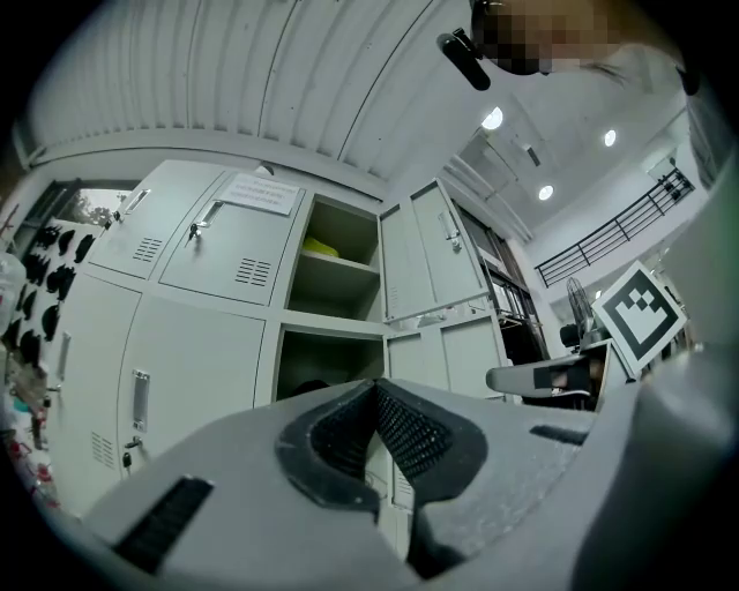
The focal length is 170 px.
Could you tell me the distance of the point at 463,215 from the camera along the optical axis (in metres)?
3.802

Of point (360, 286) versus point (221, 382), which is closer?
point (221, 382)

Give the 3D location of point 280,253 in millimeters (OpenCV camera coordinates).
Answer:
(-222, -100, 393)

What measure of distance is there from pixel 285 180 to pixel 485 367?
0.757m

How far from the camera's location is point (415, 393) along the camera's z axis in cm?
8.3

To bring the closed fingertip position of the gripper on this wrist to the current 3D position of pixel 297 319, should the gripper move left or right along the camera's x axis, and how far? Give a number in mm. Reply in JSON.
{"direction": "left", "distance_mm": 163}

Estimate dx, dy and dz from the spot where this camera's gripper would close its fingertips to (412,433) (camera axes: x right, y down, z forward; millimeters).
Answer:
(11, 9, -45)

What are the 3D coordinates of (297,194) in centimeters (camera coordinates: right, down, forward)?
(-23.8, -32.4, 49.7)

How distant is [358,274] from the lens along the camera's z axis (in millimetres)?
585

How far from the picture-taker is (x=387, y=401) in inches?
3.36

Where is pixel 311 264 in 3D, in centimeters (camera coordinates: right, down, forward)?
(-18.7, -9.2, 52.5)

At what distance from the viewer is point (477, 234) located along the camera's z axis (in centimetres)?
370.0

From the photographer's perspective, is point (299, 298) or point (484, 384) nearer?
point (484, 384)

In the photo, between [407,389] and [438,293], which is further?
[438,293]

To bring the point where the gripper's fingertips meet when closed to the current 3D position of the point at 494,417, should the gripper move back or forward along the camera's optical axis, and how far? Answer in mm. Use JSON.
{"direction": "back", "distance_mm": 58}

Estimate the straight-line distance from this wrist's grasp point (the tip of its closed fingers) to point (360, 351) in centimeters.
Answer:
58.2

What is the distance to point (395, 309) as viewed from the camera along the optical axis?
451mm

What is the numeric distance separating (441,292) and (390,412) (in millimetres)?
340

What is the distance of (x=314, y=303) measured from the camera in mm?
717

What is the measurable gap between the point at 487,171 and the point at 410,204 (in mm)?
4842

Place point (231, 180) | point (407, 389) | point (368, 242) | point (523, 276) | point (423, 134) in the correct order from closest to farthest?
point (407, 389), point (231, 180), point (368, 242), point (423, 134), point (523, 276)

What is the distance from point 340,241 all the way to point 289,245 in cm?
33.4

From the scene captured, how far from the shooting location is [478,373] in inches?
10.73

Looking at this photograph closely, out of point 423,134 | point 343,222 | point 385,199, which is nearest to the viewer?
point 343,222

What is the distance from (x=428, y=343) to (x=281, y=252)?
402 millimetres

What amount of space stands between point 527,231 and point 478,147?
11.659 feet

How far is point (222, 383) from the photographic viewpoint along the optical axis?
23.3 centimetres
